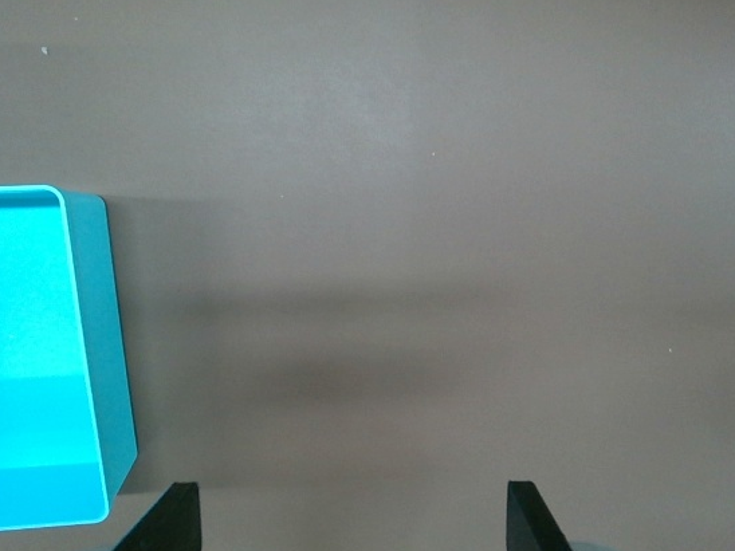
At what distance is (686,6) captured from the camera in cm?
54.2

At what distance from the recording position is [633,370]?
24.24 inches

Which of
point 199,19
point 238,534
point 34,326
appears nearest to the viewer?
point 199,19

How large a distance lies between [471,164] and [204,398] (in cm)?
39.8

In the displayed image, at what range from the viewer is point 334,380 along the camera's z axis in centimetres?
59.8

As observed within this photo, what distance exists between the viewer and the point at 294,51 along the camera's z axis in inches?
20.94

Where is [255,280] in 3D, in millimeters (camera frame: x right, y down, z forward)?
(-122, 6, 573)

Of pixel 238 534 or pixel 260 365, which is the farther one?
pixel 238 534

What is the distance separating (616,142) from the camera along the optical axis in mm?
565

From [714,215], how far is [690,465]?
32.3cm

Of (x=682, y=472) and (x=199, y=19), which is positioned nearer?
(x=199, y=19)

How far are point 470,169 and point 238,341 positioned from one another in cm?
31.8

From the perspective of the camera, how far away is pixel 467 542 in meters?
0.648

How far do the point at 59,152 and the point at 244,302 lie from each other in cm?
23.8

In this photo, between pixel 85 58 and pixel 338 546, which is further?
pixel 338 546

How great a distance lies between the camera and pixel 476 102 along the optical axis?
549mm

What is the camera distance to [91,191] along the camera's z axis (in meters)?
0.547

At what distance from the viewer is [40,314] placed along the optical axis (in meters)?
0.567

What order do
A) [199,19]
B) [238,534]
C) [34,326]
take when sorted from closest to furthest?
1. [199,19]
2. [34,326]
3. [238,534]

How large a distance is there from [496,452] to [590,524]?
6.82 inches

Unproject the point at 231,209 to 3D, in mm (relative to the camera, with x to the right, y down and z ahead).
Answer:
(-143, -69, 557)

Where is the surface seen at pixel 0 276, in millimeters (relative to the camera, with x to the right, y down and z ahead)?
(-385, 2, 557)

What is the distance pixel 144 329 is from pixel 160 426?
0.118 metres
